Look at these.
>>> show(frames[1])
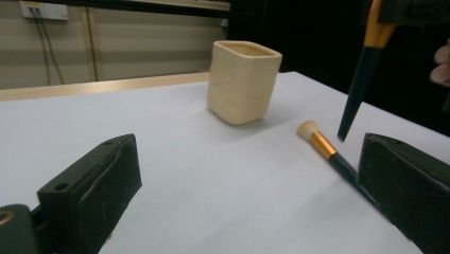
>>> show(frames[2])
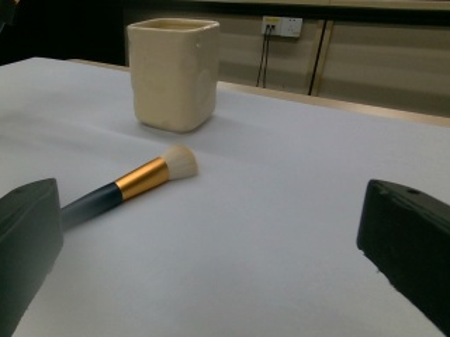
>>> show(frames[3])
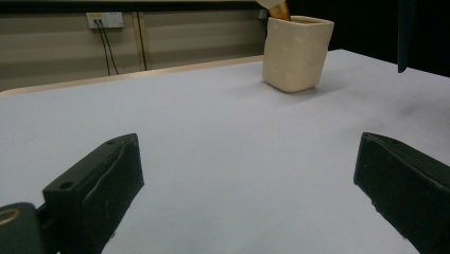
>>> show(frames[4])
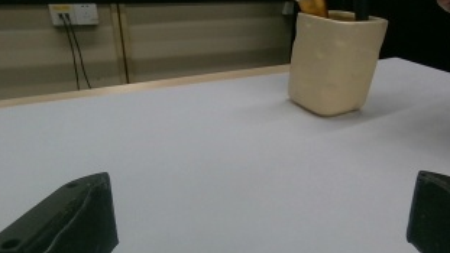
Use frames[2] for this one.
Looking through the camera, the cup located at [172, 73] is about 30 cm away.
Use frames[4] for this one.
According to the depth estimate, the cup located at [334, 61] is 34 cm from the camera.
